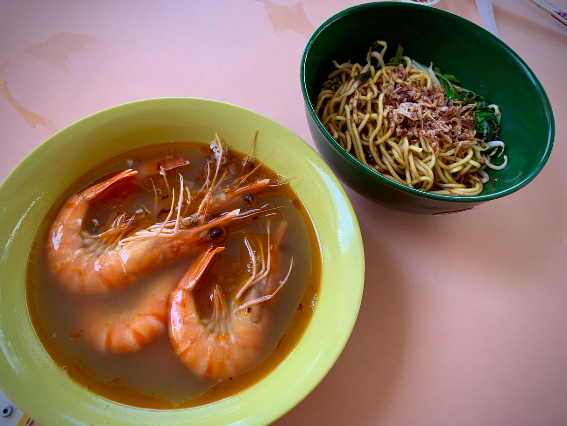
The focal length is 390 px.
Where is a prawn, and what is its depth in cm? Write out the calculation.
Position in the image: (130, 249)
Edge pixels: (48, 256), (278, 212)
Apparent size = sqrt((278 - 48)^2 + (256 - 212)^2) = 234 px
Real size ≈ 12.5 cm
Depth = focal length * real size / apparent size = 390 * 12.5 / 234 = 20.8 cm
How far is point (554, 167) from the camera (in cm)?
27.0
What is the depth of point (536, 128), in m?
0.22
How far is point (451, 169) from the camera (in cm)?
23.7
